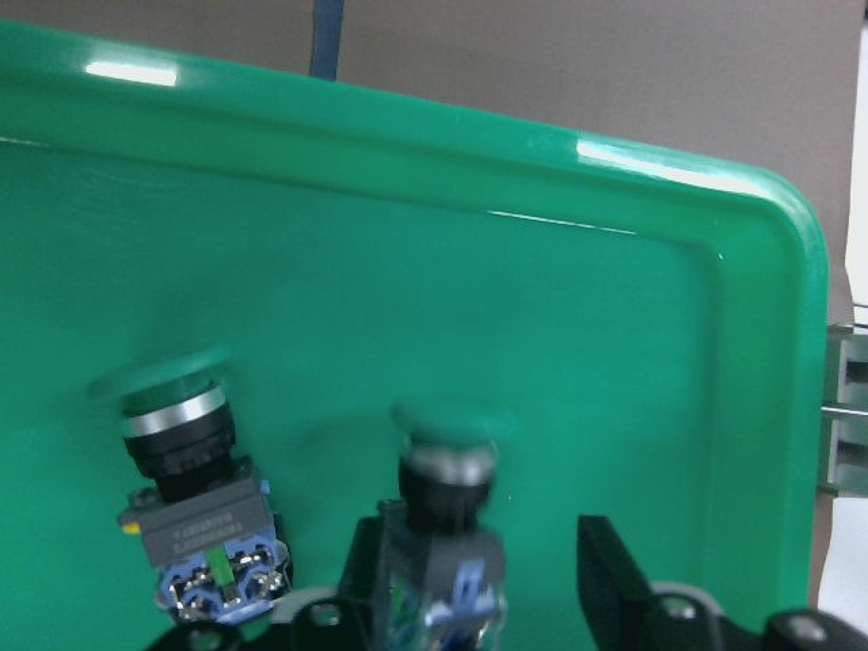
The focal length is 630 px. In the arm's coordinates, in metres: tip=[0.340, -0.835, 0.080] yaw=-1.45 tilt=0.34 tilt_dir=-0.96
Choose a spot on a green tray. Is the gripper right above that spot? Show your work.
Green tray: pixel (377, 247)
Spot straight below the gripper: (463, 539)
Gap right in the picture: about -0.014 m
Gap up in the picture: about 0.090 m
Picture right, in the arm's axes = (cos(yaw), sin(yaw)) = (cos(-1.45), sin(-1.45)) = (0.121, -0.993)
Picture up, in the arm's axes = (-sin(yaw), cos(yaw)) = (0.993, 0.121)
Move = gap right * picture right + gap up * picture up = -0.014 * (0.121, -0.993) + 0.090 * (0.993, 0.121) = (0.088, 0.025) m
Goal = tip + move = (0.340, -0.835) + (0.088, 0.025) = (0.428, -0.810) m
Length of the move = sqrt(0.088^2 + 0.025^2) = 0.091 m
Lined up (within 0.02 m)? 0.091 >= 0.02, so no
